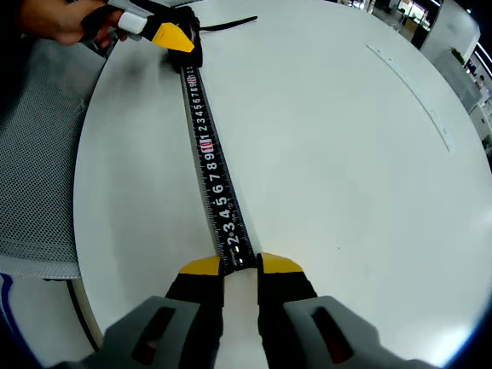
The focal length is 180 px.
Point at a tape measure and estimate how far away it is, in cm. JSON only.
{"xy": [226, 221], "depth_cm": 12.3}
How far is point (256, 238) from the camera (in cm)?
13.2
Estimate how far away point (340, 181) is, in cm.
14.7
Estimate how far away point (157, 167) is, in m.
0.158
